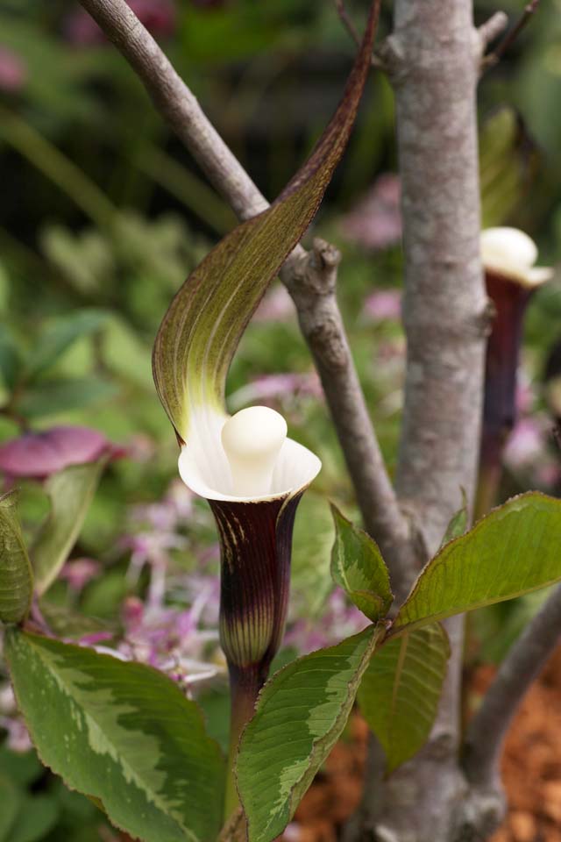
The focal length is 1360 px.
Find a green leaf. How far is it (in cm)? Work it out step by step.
Position in the image: (405, 691)
Edge pixels: (387, 774), (422, 628)
Apparent size = √((422 - 387)² + (774 - 628)²) = 150 px
True size ≈ 5.0 cm
Depth = focal length · true size / apparent size = 1360 · 5.0 / 150 = 45.3 cm
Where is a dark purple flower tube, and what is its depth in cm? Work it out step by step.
Position in the image: (502, 344)
Edge pixels: (481, 515), (513, 228)
Apparent size = √((513 - 481)² + (515 - 228)²) = 289 px
True size ≈ 12.0 cm
Depth = focal length · true size / apparent size = 1360 · 12.0 / 289 = 56.5 cm
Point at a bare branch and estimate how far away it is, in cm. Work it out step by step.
Position in the image: (347, 403)
Edge pixels: (305, 259), (405, 593)
Apparent size = √((405 - 305)² + (593 - 259)²) = 349 px
True size ≈ 11.4 cm
Depth = focal length · true size / apparent size = 1360 · 11.4 / 349 = 44.4 cm
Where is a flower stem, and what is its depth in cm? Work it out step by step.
Position in the image: (240, 719)
Edge pixels: (224, 821), (249, 665)
Apparent size = √((249 - 224)² + (821 - 665)²) = 158 px
True size ≈ 5.1 cm
Depth = focal length · true size / apparent size = 1360 · 5.1 / 158 = 43.9 cm
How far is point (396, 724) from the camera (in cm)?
46.1
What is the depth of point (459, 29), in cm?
48.5
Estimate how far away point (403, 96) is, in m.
0.496
